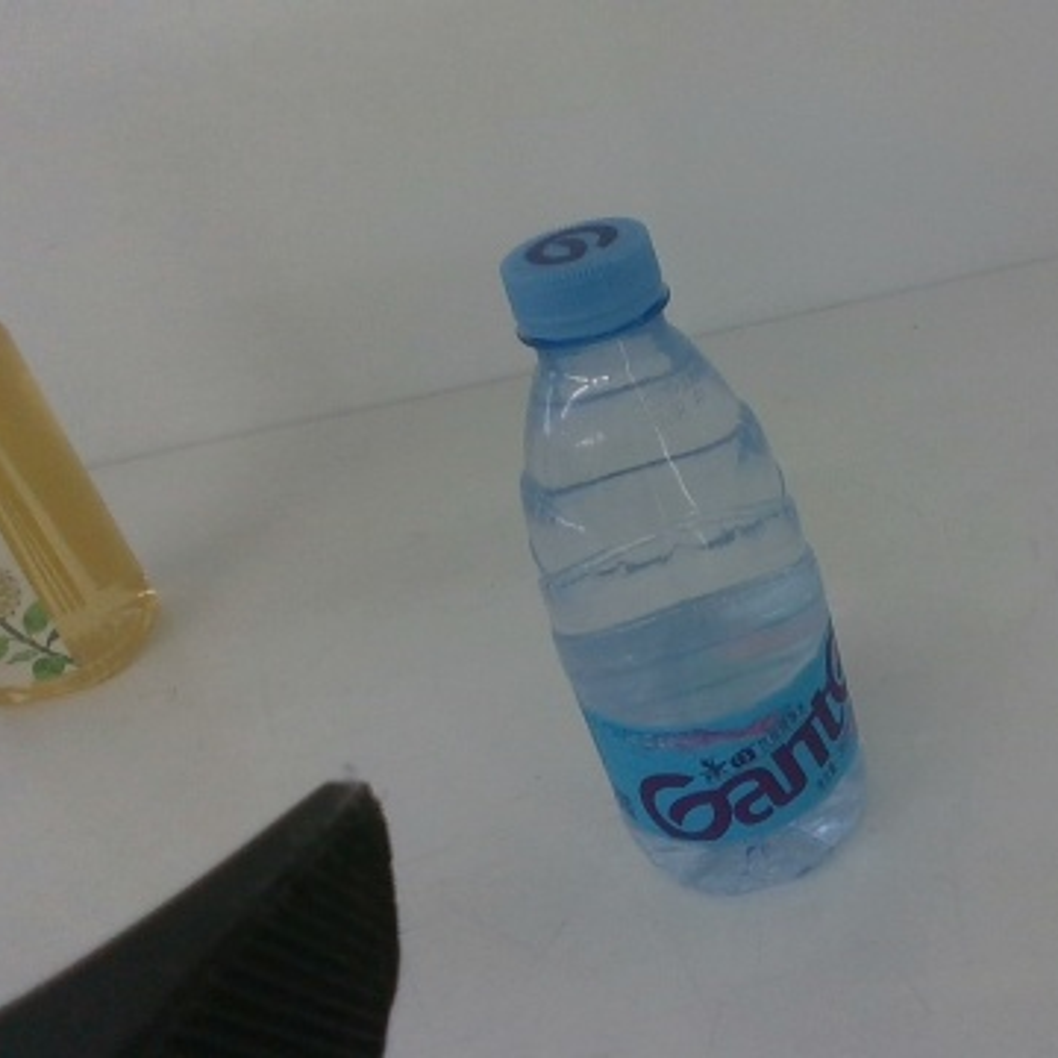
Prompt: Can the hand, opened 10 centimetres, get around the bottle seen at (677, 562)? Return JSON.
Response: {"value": true}

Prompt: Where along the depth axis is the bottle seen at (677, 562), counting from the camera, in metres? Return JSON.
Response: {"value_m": 0.284}

